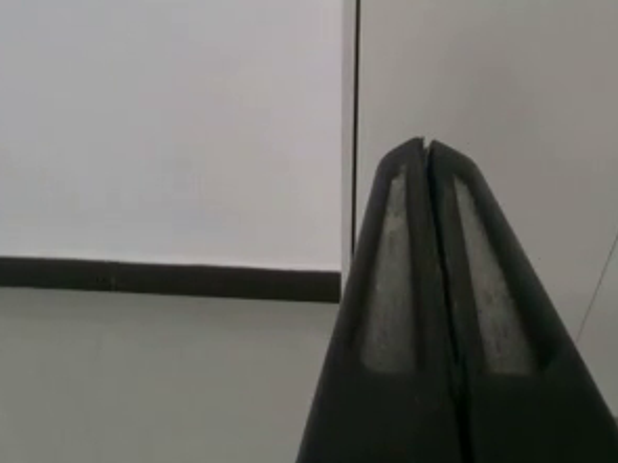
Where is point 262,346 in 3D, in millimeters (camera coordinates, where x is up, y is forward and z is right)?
(-148, 918, -59)

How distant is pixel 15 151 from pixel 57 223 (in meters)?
0.115

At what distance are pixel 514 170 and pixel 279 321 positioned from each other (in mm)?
520

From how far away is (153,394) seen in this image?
882 millimetres

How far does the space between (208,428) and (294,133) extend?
366 mm

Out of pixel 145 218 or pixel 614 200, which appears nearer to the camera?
pixel 614 200

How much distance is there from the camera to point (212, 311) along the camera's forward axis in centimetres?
95.5

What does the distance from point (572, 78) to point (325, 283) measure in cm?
55.5

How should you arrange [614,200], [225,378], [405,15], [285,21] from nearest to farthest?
[405,15] < [614,200] < [285,21] < [225,378]

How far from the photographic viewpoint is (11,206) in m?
0.900

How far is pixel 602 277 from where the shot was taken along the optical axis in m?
0.560

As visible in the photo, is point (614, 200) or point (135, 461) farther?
point (135, 461)

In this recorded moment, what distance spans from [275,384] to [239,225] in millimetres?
204

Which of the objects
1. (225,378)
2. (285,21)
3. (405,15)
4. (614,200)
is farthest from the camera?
(225,378)

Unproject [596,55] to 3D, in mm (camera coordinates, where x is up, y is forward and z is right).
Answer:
(110, 411, 178)

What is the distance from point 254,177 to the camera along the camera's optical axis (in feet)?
2.713

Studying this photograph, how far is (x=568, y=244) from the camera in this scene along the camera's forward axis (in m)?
0.532

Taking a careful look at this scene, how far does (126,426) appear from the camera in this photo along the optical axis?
85.7 cm

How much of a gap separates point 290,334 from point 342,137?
0.506 m

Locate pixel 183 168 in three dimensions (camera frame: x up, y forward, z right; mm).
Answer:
(75, 827, -147)

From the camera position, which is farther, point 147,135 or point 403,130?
point 147,135

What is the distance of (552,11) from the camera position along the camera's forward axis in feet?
1.287

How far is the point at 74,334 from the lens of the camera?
37.19 inches
